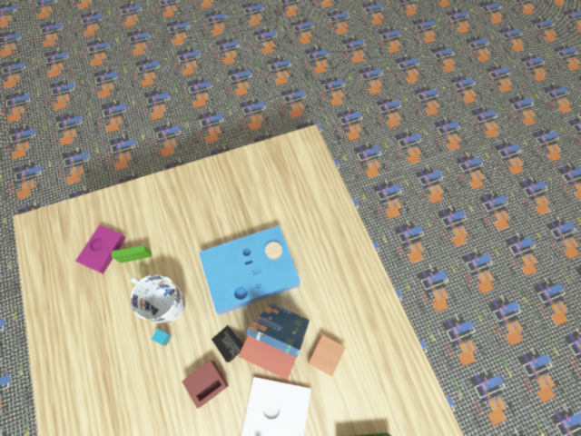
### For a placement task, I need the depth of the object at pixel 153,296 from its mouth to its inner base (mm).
104 millimeters.

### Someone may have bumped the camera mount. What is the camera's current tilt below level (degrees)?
68 degrees.

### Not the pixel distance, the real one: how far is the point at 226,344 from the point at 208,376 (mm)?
72 millimeters.

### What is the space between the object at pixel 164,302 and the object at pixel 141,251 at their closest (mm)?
59 millimeters.

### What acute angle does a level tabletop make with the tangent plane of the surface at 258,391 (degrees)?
0 degrees.

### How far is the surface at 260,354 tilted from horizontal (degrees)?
0 degrees.

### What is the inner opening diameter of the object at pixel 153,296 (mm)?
88 millimeters.

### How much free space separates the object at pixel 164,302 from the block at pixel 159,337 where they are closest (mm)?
12 millimeters.

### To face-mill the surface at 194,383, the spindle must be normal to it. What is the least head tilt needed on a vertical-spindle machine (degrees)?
0 degrees.

